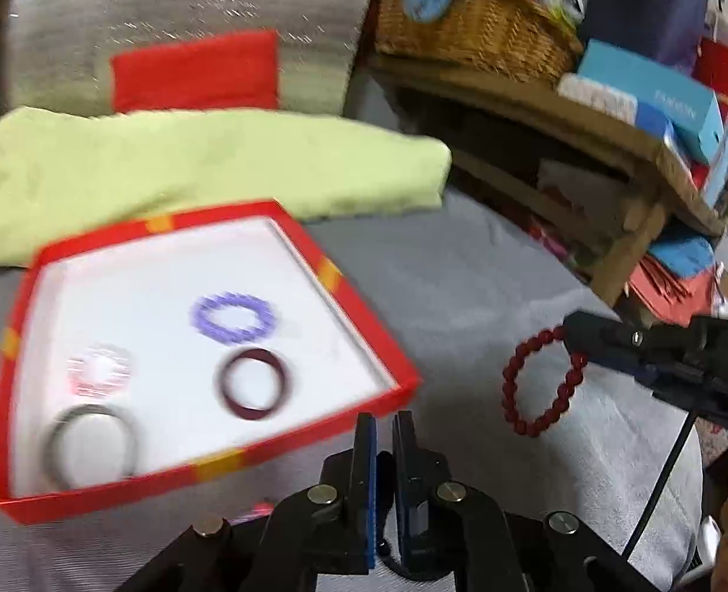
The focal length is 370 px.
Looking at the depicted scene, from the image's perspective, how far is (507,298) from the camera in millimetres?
375

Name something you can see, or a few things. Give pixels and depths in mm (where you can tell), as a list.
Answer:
- grey bangle (91, 447)
- pink-white bracelet (100, 370)
- purple bead bracelet (233, 317)
- lime-green cushion (171, 170): 338 mm
- red bead bracelet (542, 381)
- red cushion (195, 69): 647 mm

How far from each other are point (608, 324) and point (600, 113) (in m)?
0.42

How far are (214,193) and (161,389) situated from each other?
0.791ft

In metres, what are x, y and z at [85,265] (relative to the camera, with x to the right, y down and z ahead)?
(-0.268, -0.035, 0.275)

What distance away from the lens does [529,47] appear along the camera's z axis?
54.6cm

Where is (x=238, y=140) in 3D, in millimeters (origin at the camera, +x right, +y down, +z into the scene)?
(-159, -198, 413)

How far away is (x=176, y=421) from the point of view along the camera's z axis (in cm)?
18.2

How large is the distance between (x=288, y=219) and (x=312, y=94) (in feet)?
2.29

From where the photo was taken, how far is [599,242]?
2.049 ft

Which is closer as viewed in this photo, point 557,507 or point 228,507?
point 228,507

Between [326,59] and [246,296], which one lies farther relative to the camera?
[326,59]

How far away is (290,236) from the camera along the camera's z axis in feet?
1.15

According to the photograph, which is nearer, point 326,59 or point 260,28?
point 260,28

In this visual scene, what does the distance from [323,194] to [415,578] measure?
0.38 metres

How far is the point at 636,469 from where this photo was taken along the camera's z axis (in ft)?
0.70

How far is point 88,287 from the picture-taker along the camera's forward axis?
25.3 cm

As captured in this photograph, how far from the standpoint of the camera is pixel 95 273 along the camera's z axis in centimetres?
26.9
